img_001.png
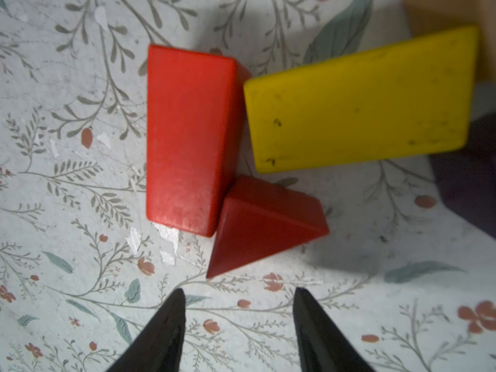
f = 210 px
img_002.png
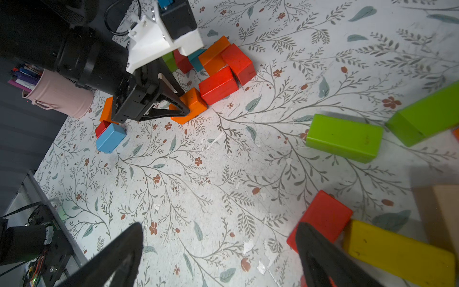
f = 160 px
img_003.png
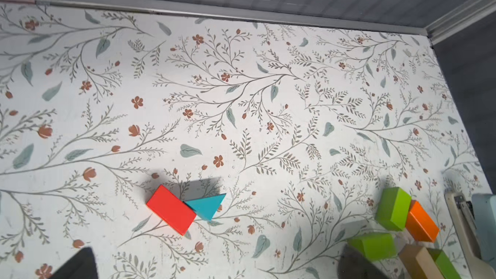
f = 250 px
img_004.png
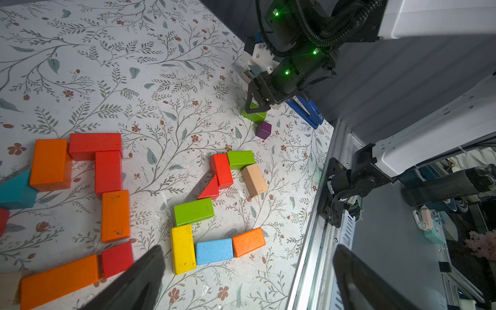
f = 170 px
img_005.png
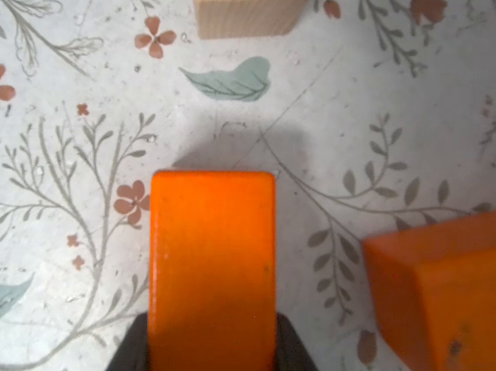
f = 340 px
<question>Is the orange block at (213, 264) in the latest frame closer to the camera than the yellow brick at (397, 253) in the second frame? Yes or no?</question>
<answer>Yes.</answer>
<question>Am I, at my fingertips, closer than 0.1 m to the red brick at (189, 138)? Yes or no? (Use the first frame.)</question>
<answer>Yes.</answer>
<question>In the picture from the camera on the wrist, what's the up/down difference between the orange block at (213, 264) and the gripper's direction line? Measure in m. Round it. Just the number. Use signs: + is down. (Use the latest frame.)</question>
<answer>-0.03</answer>
